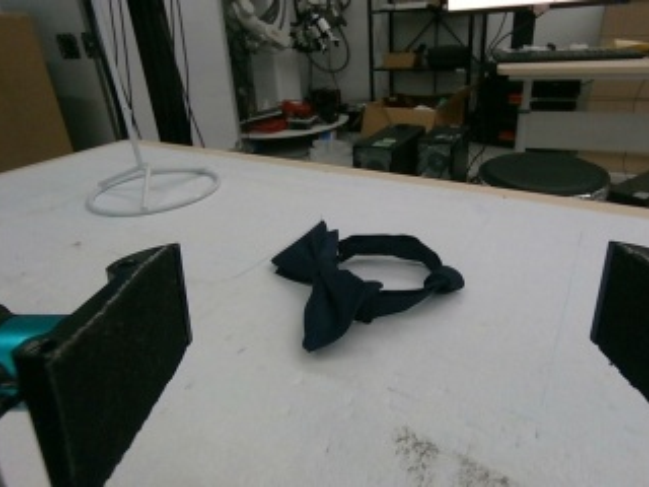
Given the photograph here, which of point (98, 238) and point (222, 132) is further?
point (222, 132)

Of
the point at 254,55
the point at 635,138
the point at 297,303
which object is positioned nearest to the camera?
the point at 297,303

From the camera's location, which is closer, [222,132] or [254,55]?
[222,132]

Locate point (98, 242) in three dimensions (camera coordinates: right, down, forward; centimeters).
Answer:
(-19.2, -0.1, 38.2)

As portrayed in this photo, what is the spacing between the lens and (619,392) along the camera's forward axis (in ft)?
0.64

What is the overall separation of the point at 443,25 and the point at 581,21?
852 mm

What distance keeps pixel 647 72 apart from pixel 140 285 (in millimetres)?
1437

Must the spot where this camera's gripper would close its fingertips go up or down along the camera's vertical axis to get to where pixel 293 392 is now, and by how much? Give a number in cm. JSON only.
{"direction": "down", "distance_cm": 6.5}

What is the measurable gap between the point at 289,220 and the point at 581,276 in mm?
232

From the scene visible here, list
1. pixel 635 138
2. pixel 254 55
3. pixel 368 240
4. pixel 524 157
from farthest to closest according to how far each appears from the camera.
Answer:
pixel 254 55 → pixel 635 138 → pixel 524 157 → pixel 368 240

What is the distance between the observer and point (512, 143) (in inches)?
105.47

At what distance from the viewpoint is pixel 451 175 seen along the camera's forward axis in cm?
176.0

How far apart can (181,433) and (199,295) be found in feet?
0.37

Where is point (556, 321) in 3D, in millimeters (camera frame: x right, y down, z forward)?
(130, 44, 240)

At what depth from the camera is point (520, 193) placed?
46.0cm

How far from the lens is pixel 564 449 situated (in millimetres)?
172

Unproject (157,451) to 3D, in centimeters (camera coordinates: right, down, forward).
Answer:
(-7.0, 8.8, 18.8)

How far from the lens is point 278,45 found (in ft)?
9.10

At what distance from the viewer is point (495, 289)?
0.27m

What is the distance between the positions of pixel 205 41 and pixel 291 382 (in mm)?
2447

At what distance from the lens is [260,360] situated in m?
0.23

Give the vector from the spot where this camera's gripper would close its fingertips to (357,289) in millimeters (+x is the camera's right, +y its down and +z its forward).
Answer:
(4, 18, 120)

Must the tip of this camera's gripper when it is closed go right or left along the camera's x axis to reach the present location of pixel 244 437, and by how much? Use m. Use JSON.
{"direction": "left", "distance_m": 0.048}

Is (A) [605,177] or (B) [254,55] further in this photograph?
(B) [254,55]

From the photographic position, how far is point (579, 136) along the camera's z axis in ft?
5.32

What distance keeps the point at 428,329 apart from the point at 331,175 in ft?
0.94

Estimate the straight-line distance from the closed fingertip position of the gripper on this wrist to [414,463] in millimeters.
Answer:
103
